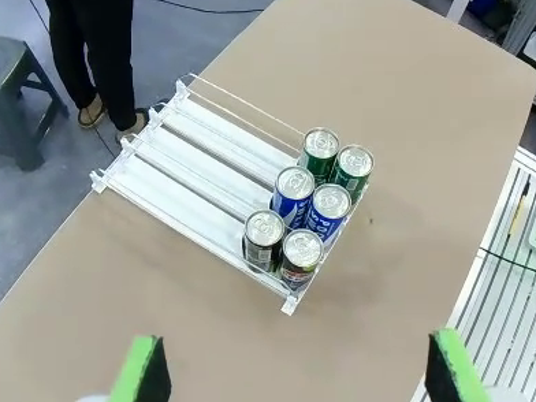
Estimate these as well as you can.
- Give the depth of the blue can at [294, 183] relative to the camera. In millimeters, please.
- Roughly 647mm from the viewpoint.
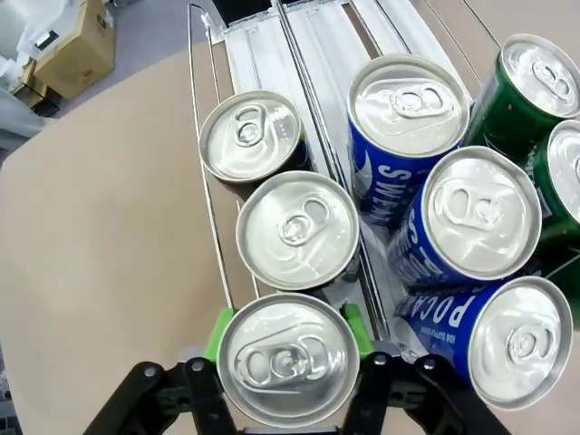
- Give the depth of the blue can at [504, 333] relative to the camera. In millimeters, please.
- Roughly 96mm from the viewpoint.
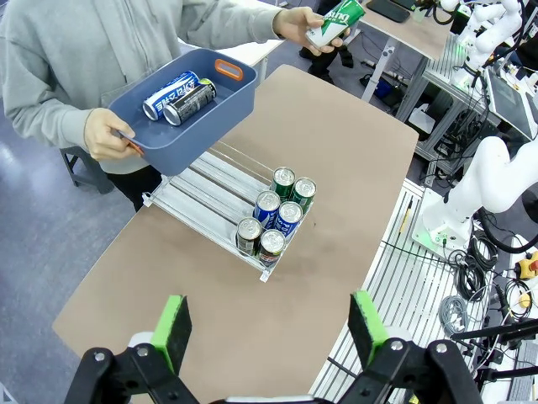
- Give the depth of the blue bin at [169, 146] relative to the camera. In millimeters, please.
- Roughly 496mm from the viewpoint.
